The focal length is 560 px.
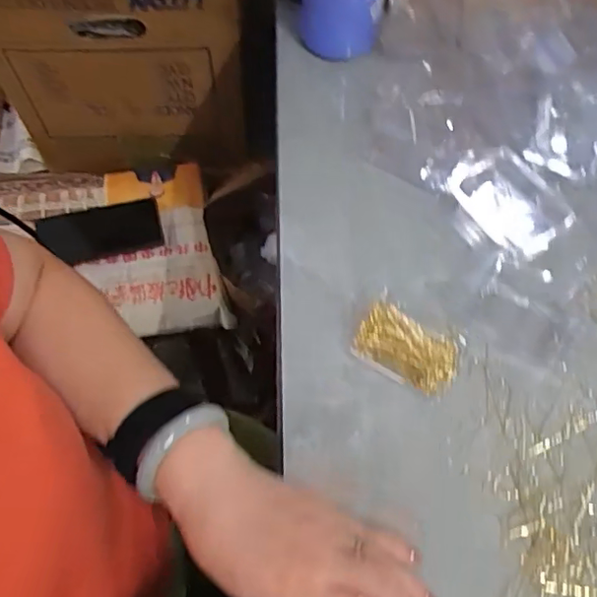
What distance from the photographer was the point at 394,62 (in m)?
0.531

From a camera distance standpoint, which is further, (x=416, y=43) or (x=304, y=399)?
(x=416, y=43)

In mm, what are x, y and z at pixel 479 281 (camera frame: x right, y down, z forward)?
(142, -14, 439)

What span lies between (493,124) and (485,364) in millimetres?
209

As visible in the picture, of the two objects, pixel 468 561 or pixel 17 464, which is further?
pixel 468 561

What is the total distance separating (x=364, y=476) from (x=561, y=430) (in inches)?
5.63

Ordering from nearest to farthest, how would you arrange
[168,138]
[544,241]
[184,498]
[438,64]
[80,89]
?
1. [184,498]
2. [544,241]
3. [438,64]
4. [80,89]
5. [168,138]

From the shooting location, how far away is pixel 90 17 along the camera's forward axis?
2.129 feet

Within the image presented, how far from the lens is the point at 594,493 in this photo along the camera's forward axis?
36.9 centimetres

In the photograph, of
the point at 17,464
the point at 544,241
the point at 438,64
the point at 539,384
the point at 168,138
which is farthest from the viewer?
the point at 168,138

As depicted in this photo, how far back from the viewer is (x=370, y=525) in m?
0.345

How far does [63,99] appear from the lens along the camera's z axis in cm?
76.7

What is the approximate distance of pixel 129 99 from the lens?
2.512 feet

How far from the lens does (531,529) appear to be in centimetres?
35.7

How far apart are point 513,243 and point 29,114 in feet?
2.266

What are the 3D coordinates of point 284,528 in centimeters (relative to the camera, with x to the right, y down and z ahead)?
(-0.8, 12.7, 31.0)

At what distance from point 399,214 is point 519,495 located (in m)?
0.231

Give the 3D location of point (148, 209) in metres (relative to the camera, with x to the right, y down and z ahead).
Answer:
(-0.208, -0.124, 0.776)

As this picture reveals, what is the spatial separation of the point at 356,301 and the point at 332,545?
0.182 metres

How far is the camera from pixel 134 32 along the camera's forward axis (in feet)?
2.199

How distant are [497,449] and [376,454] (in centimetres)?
8.3

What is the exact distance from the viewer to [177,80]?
73.4 cm

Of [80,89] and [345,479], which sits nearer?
[345,479]
